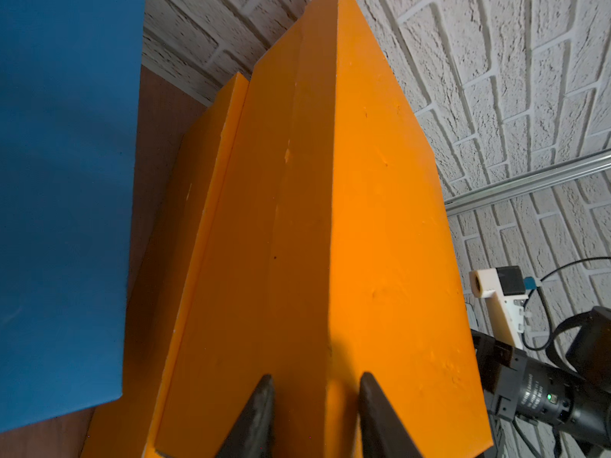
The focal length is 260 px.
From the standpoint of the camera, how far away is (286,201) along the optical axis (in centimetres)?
13.4

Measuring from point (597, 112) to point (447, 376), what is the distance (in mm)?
635

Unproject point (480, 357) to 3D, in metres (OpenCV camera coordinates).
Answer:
(0.199, 0.135, 0.276)

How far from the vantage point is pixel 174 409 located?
0.141 metres

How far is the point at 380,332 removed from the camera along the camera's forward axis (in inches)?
4.43

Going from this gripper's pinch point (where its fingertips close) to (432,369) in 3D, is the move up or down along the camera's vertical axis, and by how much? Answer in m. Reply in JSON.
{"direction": "down", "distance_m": 0.027}

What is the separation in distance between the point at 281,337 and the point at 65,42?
203 mm

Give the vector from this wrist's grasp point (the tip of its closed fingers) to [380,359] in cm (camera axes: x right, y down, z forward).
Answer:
(2.7, 0.0, 1.3)

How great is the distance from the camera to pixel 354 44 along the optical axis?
0.580 feet

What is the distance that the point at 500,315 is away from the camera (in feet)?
0.935

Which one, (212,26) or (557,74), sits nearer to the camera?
(212,26)

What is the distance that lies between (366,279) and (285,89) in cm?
13.8

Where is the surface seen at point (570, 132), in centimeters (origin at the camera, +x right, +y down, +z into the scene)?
(56.4, -19.3, 51.7)

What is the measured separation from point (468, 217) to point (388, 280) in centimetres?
76.1

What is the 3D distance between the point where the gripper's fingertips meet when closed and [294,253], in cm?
4.8

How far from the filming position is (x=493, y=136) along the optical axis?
52.3 centimetres

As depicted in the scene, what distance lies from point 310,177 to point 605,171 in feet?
2.813

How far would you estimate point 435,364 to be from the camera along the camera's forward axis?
15.4 cm

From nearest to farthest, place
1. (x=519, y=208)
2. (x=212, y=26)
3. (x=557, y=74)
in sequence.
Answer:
1. (x=212, y=26)
2. (x=557, y=74)
3. (x=519, y=208)

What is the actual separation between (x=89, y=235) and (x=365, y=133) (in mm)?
165

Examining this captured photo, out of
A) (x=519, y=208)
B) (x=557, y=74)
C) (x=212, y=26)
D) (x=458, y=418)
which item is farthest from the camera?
(x=519, y=208)

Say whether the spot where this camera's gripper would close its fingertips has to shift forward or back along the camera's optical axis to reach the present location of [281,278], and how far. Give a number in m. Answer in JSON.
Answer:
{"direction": "forward", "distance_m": 0.021}

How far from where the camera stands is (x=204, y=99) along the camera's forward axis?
401mm

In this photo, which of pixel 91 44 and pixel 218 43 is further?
pixel 218 43

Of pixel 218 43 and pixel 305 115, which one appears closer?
pixel 305 115

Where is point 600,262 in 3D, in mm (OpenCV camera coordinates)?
(676, 71, 548)

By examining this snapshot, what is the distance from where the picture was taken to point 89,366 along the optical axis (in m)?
0.134
